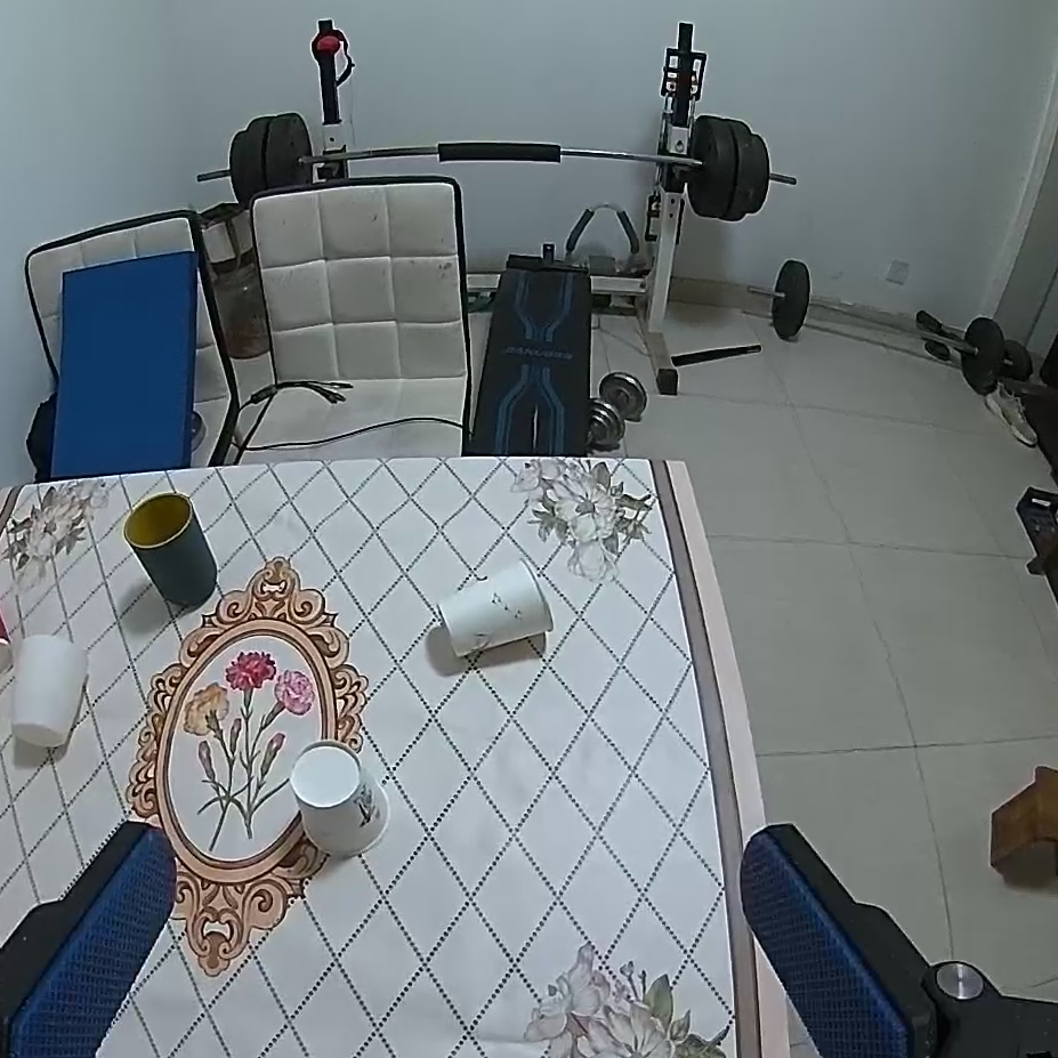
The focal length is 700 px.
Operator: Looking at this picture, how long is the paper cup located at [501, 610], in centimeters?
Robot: 9.2 centimeters.
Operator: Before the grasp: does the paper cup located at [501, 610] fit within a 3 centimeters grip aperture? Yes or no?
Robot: No.
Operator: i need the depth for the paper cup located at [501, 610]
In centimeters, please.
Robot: That's 62.0 centimeters.
